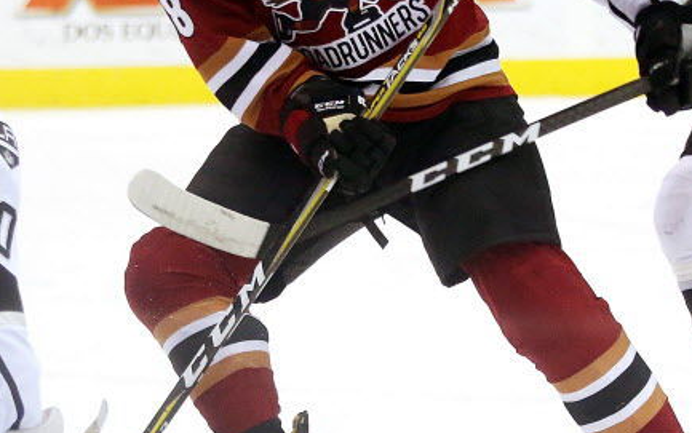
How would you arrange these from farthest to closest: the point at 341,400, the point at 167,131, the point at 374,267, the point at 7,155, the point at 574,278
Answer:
the point at 167,131 > the point at 374,267 > the point at 341,400 > the point at 574,278 > the point at 7,155

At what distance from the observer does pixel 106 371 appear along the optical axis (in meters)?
6.75

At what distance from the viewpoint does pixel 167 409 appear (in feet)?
16.0

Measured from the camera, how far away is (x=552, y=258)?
15.9 feet

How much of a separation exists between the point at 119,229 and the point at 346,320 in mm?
1513

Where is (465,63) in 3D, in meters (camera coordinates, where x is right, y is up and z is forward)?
(0.16, 0.20, 5.17)

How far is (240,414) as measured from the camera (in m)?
5.08

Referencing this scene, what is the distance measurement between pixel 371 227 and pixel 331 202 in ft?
0.21

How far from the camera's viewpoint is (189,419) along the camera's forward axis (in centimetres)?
637

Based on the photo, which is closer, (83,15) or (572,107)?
(572,107)

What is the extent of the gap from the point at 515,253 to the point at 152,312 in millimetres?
530

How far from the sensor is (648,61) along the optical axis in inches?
193

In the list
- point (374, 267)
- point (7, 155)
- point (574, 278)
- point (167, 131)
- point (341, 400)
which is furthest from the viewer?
point (167, 131)

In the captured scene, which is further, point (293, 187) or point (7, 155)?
point (293, 187)

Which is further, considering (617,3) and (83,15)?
(83,15)

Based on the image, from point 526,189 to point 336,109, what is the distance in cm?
28

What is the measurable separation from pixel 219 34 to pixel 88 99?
23.5 ft

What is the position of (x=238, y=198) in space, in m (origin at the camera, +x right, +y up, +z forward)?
(-0.14, 0.02, 5.09)

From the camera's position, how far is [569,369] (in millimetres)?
4792

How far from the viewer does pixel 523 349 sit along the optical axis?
4.86 m

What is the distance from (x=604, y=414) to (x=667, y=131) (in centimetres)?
666

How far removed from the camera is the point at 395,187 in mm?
4949

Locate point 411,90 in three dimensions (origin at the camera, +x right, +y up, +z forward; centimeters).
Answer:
(9, 17, 512)
